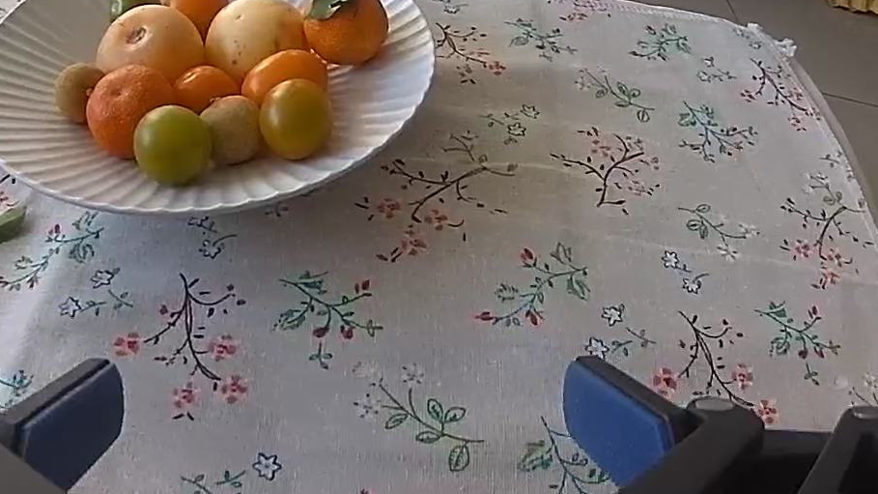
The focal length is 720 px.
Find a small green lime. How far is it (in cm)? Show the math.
Position in the image: (174, 142)
Opposite edges: (173, 105), (173, 185)
Apparent size = 185 - 105 = 80 px
True size ≈ 2.9 cm
Distance from the camera = focal length * true size / apparent size = 720 * 2.9 / 80 = 26.1 cm
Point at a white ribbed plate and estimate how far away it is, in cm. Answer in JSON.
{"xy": [56, 29], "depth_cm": 33.5}
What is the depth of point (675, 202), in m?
0.307
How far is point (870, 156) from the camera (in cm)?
82.8
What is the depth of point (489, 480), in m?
0.220
